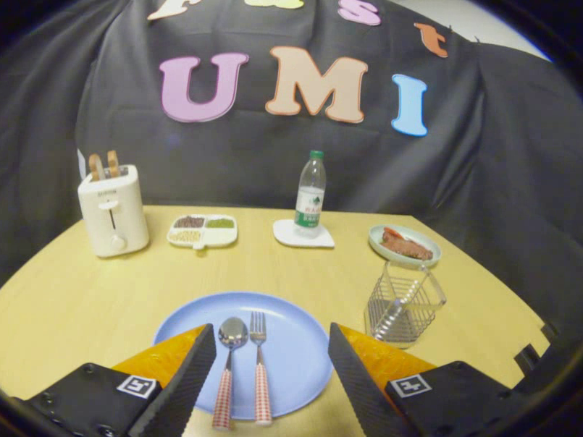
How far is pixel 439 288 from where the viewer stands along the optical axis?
0.793ft

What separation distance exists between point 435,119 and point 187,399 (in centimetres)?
110.3

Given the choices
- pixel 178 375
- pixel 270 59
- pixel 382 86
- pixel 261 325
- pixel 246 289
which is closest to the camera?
pixel 178 375

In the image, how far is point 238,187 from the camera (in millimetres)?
799

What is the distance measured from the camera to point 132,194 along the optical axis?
0.365 meters

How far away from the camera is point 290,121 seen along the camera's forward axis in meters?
0.734

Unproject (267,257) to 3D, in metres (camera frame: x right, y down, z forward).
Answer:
(-0.047, 0.089, 0.461)

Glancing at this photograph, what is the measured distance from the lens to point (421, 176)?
2.786ft

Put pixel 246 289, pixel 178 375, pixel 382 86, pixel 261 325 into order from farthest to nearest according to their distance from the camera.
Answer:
pixel 382 86 → pixel 246 289 → pixel 261 325 → pixel 178 375

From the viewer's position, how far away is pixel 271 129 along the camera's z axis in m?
0.737

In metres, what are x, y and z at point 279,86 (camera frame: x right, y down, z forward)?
(-0.032, -0.509, 0.678)

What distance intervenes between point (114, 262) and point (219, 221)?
0.897ft

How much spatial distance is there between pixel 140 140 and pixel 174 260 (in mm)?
583

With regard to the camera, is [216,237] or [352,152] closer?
[216,237]

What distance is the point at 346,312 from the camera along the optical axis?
1.065ft

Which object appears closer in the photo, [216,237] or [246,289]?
[246,289]

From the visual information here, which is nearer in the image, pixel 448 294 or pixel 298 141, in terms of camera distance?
pixel 448 294

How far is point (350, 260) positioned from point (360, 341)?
387 millimetres

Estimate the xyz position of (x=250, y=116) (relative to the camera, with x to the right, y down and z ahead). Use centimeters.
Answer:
(-12.8, -38.8, 71.1)

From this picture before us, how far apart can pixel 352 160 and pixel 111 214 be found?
75.3 cm

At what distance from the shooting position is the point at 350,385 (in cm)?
8.4

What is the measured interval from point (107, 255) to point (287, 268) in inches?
14.19

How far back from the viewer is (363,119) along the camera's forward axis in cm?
75.6
